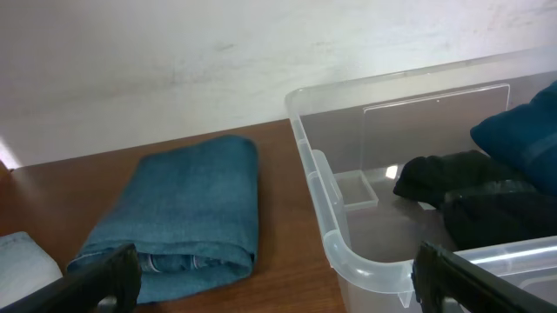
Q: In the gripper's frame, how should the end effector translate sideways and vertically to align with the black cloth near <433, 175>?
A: Move 0.174 metres to the right and 0.085 metres down.
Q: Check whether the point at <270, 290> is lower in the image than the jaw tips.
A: Yes.
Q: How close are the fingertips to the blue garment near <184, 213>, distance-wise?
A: 0.247 metres away.
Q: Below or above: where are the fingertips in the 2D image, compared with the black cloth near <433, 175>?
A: In the 2D image, the fingertips are below the black cloth near <433, 175>.
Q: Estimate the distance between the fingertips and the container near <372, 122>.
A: roughly 0.314 metres
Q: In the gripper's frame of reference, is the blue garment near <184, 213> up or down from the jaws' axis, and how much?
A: It's 0.124 metres down.
